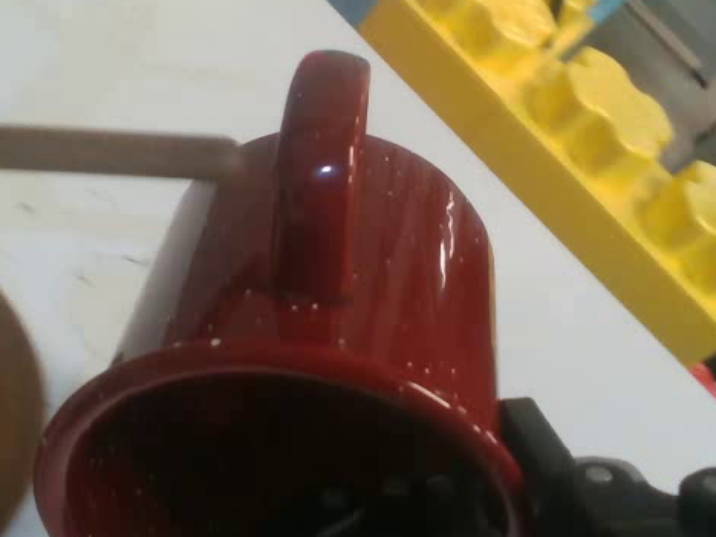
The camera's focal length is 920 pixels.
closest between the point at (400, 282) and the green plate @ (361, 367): Green plate not visible
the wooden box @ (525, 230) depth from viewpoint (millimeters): Can't see any wooden box
